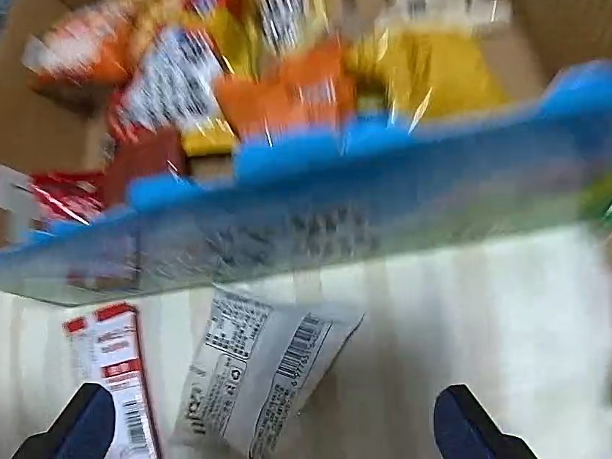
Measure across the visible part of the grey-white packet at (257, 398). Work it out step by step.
Real size ≈ 7.9 cm
Endpoints: (239, 455), (290, 302)
Size in pixels = √((290 − 239)² + (455 − 302)²) = 161 px
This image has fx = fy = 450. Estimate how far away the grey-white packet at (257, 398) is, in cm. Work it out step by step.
Distance = focal length × real size ÷ size in pixels = 450 × 7.9 ÷ 161 = 22.1 cm
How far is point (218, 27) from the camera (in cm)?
24.6
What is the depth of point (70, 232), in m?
0.151
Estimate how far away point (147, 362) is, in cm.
25.1
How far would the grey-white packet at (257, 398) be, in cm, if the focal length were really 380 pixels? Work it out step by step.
Distance = focal length × real size ÷ size in pixels = 380 × 7.9 ÷ 161 = 18.6 cm
